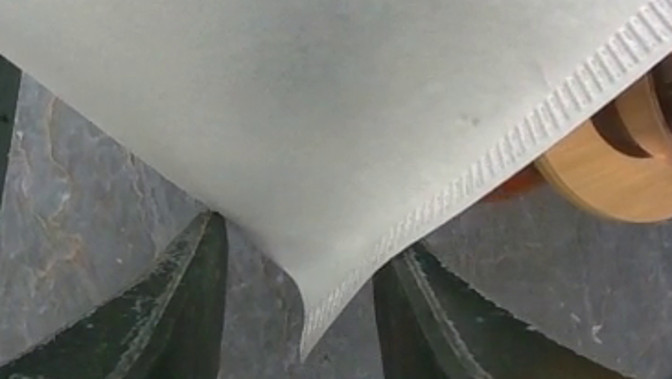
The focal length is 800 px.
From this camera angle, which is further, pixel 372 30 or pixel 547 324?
pixel 547 324

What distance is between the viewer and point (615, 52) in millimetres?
103

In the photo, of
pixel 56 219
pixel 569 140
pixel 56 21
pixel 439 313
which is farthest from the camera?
pixel 56 219

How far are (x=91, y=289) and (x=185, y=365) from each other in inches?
13.25

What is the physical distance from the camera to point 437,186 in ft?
0.381

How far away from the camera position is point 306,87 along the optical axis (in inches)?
4.52

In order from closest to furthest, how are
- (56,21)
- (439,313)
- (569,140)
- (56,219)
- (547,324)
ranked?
(439,313) → (56,21) → (569,140) → (56,219) → (547,324)

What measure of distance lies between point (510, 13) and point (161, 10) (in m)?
0.050

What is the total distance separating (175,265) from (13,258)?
32.5 cm

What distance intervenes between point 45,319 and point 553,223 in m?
0.314

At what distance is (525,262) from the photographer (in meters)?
0.511

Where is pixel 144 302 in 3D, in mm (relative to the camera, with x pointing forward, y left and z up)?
(101, 24, -14)

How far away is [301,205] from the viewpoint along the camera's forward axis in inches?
4.83

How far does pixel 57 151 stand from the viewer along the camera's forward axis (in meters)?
0.416

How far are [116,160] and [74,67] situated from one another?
1.021 feet

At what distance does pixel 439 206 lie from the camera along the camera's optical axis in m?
0.116

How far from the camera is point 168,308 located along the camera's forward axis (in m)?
0.098

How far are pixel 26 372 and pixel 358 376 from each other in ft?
1.317

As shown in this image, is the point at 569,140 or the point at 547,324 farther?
the point at 547,324

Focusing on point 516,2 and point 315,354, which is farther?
point 315,354

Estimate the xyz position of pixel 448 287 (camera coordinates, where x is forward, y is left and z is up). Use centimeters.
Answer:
(10.7, -1.5, -1.3)

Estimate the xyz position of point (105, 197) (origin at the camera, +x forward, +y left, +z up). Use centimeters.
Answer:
(42.3, 12.4, -0.4)

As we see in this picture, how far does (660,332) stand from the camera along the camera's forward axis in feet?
1.787
